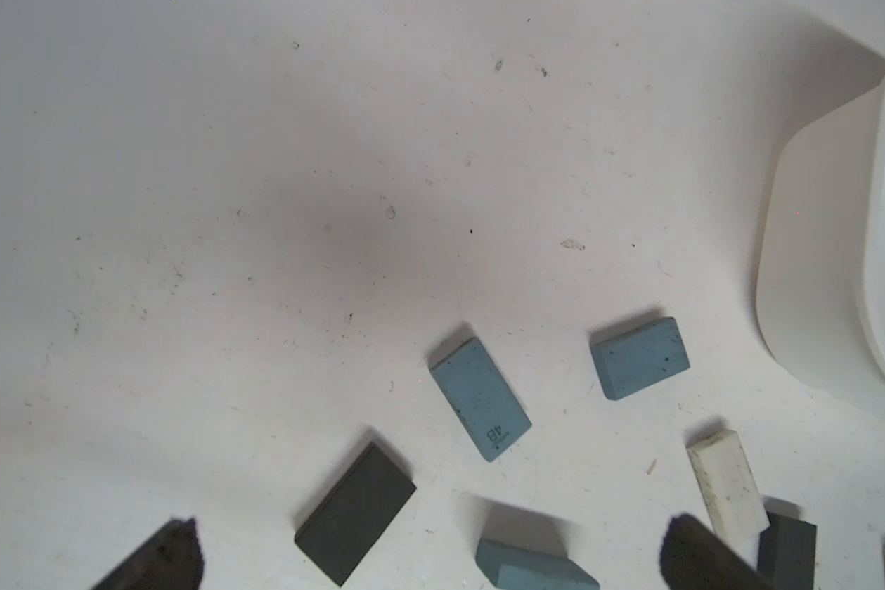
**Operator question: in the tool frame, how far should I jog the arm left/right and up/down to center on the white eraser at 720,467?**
Aligning the claw with the white eraser at 720,467 in gripper coordinates takes 0.141 m right and 0.093 m down.

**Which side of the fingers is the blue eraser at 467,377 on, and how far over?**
For the blue eraser at 467,377: 0.018 m right.

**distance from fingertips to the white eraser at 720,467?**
The fingertips are 0.196 m from the white eraser at 720,467.

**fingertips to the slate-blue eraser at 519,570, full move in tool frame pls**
Go 0.037 m right, 0.094 m down and 0.053 m forward.

